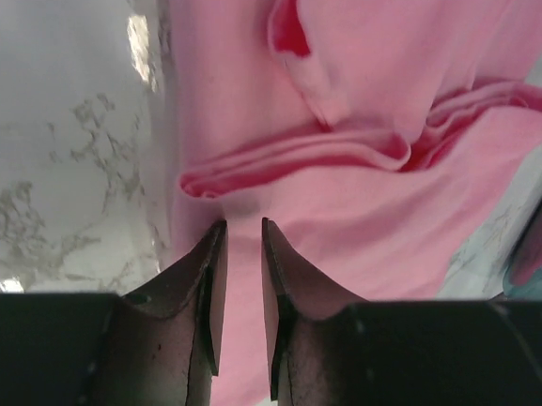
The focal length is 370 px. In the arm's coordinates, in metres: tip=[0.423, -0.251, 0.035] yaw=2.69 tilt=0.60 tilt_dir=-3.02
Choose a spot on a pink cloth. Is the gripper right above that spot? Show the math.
Pink cloth: pixel (357, 110)
Spot straight below the gripper: (234, 219)
Error right in the image ≈ 0.060 m
Error up in the image ≈ 0.037 m
Image right, in the arm's axes = (cos(yaw), sin(yaw)) = (cos(2.69), sin(2.69)) = (-0.900, 0.436)
Image up, in the arm's axes = (-sin(yaw), cos(yaw)) = (-0.436, -0.900)
Move = error right × image right + error up × image up = 0.060 × (-0.900, 0.436) + 0.037 × (-0.436, -0.900) = (-0.070, -0.007) m
Target = tip + move = (0.423, -0.251) + (-0.070, -0.007) = (0.353, -0.258) m
Distance to move = √((-0.070)² + (-0.007)²) = 0.070 m
Lined up (within 0.02 m)? 0.070 ≥ 0.02, so no
